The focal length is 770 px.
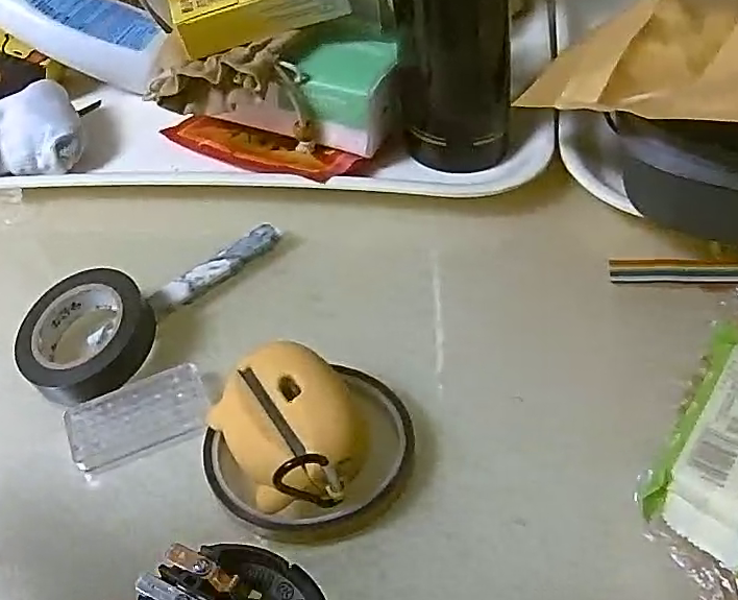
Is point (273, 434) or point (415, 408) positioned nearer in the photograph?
point (273, 434)

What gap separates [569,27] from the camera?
0.550 meters

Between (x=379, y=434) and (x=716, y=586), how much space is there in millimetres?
153

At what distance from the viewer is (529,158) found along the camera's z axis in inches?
17.05

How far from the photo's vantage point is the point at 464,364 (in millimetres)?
358

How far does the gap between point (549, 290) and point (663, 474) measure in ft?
0.431

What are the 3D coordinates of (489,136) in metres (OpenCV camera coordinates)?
(0.069, -0.093, 0.434)

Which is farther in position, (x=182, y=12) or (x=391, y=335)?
(x=182, y=12)

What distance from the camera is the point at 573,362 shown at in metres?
0.354

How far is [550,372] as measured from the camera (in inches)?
13.84

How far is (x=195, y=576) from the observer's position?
0.127 m

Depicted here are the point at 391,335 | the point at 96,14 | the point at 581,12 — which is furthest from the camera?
the point at 581,12

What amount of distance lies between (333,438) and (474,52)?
0.739 feet

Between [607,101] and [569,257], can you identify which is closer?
[607,101]

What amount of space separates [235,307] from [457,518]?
0.159m

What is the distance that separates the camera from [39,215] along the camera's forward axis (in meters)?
0.463

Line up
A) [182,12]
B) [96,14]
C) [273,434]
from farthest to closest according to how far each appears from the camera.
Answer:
[96,14] > [182,12] > [273,434]

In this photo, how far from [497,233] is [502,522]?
0.557 feet

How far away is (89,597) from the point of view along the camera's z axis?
0.286 m

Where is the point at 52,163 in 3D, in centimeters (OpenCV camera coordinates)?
(-19.5, -9.2, 46.2)

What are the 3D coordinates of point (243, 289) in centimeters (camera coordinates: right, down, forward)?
(-6.4, -0.6, 40.1)

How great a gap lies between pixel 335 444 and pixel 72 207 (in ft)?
0.887

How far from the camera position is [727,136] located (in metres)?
0.333
